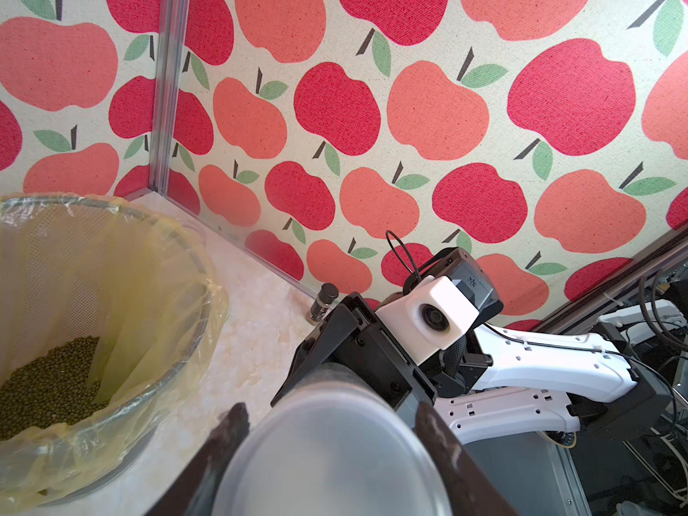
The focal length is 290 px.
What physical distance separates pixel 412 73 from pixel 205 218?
626mm

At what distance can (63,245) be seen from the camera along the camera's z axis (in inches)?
12.05

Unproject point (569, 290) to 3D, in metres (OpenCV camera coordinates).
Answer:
(0.488, 0.066, 0.652)

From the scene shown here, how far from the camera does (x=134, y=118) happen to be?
2.012 ft

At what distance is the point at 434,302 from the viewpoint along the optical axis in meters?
0.16

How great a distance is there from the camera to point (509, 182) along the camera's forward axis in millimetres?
564

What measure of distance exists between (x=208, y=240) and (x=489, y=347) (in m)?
0.64

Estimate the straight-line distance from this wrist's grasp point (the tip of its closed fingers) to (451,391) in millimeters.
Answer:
254

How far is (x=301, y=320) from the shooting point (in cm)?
68.2

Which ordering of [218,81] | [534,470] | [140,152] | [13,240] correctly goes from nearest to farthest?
[13,240]
[218,81]
[140,152]
[534,470]

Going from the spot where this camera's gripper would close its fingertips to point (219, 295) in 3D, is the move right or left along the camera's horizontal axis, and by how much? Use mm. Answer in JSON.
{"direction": "left", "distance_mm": 129}

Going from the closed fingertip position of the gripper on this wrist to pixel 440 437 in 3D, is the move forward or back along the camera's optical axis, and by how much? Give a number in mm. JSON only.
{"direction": "back", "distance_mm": 17}

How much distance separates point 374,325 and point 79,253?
1.151 feet

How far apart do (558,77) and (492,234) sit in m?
0.27

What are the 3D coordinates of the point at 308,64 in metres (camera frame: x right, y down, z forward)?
(-0.069, -0.350, 0.549)

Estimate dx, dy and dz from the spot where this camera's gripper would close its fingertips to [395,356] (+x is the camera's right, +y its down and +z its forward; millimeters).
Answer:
(39, 15, 107)

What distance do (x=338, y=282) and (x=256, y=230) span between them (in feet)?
0.85

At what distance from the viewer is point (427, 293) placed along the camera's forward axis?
166mm

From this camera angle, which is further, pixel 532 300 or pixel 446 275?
pixel 532 300

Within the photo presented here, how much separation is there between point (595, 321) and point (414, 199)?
0.46m

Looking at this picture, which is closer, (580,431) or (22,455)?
(22,455)

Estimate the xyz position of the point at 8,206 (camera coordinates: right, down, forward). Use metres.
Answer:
(-0.317, -0.046, 0.257)

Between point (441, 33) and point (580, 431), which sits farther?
point (441, 33)

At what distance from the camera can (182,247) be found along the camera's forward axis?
1.041ft

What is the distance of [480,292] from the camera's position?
0.17 meters

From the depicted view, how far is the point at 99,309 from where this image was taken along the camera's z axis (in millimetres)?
385

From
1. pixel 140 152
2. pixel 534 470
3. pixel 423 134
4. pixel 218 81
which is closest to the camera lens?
pixel 423 134
